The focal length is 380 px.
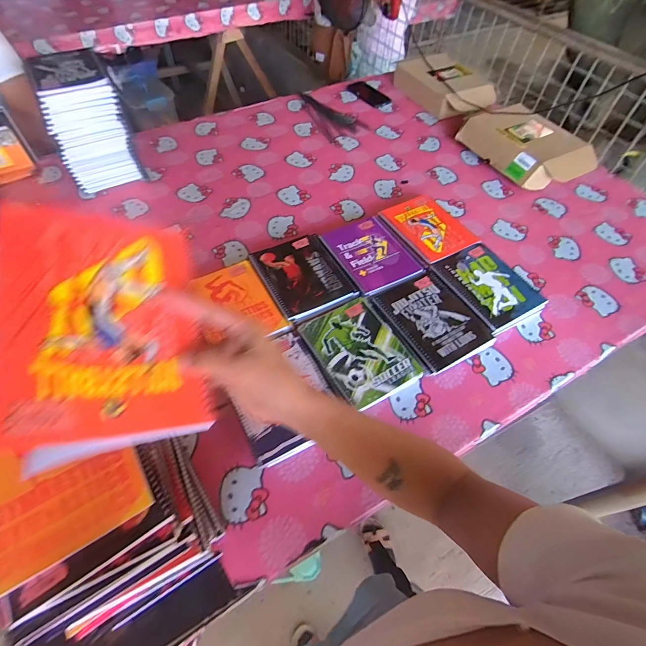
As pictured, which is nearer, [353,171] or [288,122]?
[353,171]

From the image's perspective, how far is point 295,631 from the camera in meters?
1.230

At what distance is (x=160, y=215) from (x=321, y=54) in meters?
1.659

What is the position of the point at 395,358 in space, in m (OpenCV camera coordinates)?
(0.136, 0.067, 0.712)

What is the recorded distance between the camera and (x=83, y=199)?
1014mm

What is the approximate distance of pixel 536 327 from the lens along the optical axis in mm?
812

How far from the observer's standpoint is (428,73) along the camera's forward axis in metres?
1.303

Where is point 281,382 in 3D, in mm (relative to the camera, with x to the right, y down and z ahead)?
(-37, 52, 334)

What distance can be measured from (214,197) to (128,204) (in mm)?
223

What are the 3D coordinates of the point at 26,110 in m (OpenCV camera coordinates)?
(-0.895, -0.641, 1.145)

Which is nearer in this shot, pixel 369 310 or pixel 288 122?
pixel 369 310

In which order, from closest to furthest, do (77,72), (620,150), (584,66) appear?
1. (77,72)
2. (584,66)
3. (620,150)

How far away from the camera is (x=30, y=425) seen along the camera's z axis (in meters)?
0.252

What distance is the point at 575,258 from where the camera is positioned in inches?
37.81

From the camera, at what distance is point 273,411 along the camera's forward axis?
13.22 inches

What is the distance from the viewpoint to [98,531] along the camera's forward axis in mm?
366

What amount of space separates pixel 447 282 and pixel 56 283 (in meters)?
0.725

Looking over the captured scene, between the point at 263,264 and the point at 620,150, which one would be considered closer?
the point at 263,264

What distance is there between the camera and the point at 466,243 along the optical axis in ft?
2.962

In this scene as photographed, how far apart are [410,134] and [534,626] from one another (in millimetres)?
1300

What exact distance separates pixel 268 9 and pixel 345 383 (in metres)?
2.295

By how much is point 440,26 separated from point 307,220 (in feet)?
4.159

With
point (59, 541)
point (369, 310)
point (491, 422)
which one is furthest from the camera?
point (369, 310)
